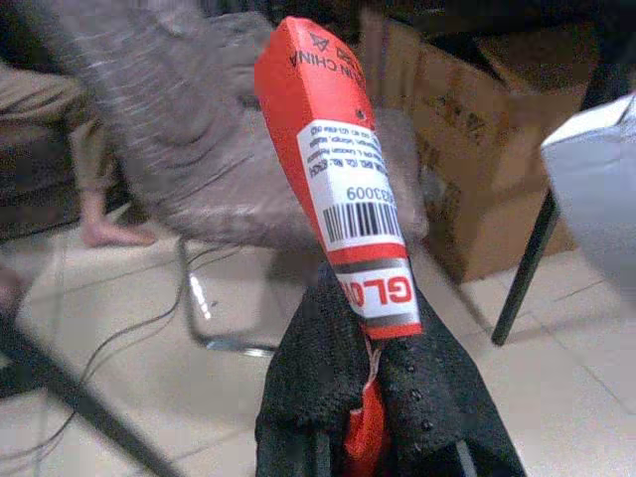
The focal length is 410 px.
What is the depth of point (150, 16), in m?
0.636
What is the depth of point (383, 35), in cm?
104.8
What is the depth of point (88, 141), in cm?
102.9
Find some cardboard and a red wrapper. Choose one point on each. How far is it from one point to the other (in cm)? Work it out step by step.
Cardboard: at (482, 119), depth ≈ 79.4 cm
Red wrapper: at (310, 79), depth ≈ 7.1 cm
Difference in the image plane ≈ 37.8 cm
Depth difference = 79.4 - 7.1 = 72.3 cm
Total distance = √(difference in the image plane² + depth difference²) = √(37.8² + 72.3²) = 81.6 cm
